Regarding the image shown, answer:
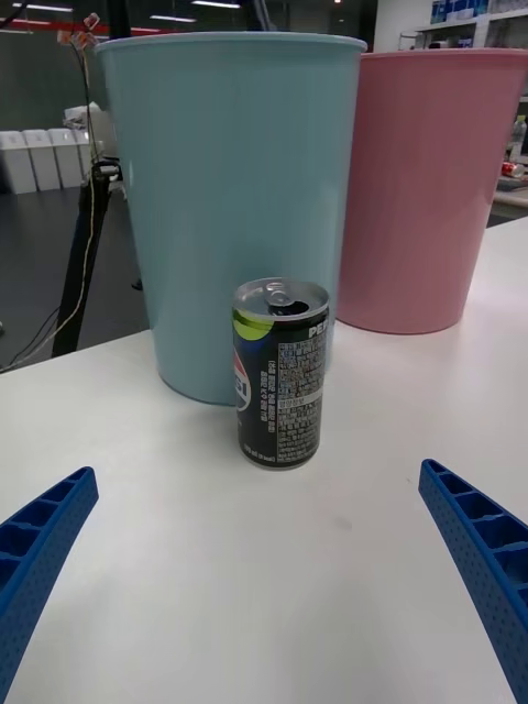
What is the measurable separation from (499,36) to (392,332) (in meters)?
7.715

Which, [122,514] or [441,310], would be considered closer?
[122,514]

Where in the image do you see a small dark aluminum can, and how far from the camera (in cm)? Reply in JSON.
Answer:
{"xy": [281, 374], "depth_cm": 22.6}

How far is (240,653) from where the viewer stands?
6.74 inches

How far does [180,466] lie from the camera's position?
266 millimetres

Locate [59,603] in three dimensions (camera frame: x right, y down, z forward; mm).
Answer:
(-91, 112, 192)

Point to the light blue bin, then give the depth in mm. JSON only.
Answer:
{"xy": [230, 199], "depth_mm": 238}

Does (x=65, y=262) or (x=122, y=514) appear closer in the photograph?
(x=122, y=514)

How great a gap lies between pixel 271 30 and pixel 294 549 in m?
0.610

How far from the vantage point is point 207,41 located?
198 mm

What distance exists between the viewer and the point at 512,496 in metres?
0.236

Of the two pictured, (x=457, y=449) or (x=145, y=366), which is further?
(x=145, y=366)

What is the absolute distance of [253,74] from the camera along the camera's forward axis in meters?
0.207

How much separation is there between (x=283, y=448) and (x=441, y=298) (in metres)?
0.234

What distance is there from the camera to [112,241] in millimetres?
3768

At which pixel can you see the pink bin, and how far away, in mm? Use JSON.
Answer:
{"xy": [422, 182], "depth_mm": 333}

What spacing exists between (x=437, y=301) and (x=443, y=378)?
0.283ft

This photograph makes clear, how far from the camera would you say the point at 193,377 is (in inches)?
12.33

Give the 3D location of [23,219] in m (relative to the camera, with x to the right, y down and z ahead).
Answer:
(-2.461, -1.393, 4.428)

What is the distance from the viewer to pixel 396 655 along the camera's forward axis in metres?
0.169
